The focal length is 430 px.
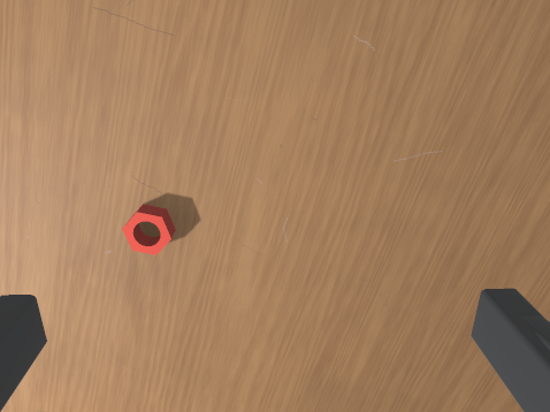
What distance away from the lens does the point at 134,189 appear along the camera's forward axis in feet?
0.85

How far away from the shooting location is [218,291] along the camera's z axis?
285 mm

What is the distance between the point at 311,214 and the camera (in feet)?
0.87

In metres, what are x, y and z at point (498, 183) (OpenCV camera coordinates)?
(0.132, -0.013, 0.261)

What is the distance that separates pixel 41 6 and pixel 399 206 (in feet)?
0.74

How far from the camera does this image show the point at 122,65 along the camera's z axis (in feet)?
0.77

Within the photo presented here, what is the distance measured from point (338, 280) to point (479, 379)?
0.13 meters

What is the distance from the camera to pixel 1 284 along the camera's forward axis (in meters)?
0.28

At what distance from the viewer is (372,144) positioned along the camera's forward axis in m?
0.25

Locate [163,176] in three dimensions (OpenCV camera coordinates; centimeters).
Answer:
(-6.6, -1.8, 25.6)

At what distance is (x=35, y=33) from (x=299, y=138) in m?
0.15

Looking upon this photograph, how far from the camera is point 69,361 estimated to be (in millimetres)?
304

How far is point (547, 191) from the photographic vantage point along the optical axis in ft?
0.87
